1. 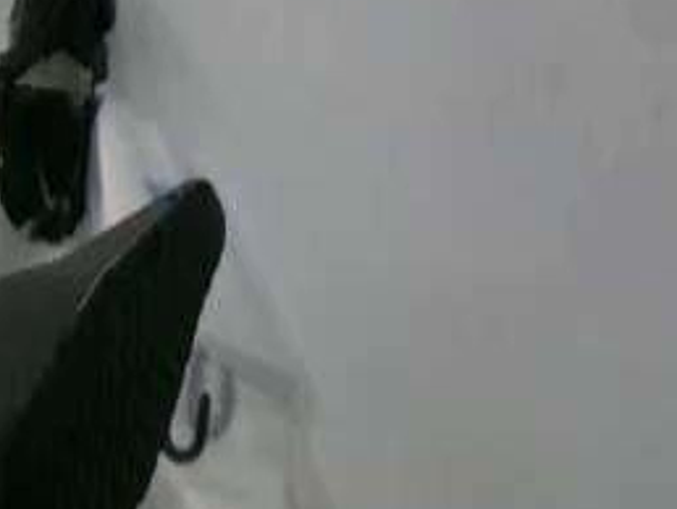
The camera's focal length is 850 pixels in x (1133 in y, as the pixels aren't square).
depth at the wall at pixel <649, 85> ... 44.4 cm
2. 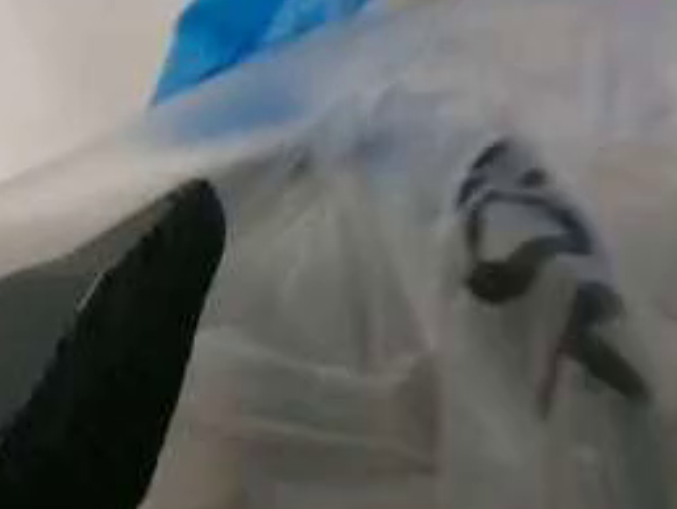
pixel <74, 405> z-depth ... 8.9 cm
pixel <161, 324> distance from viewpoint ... 10.8 cm
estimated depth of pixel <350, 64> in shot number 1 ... 46.9 cm
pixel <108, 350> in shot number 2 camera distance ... 9.6 cm
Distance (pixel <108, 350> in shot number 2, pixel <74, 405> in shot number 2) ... 0.7 cm
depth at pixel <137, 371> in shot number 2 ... 10.2 cm
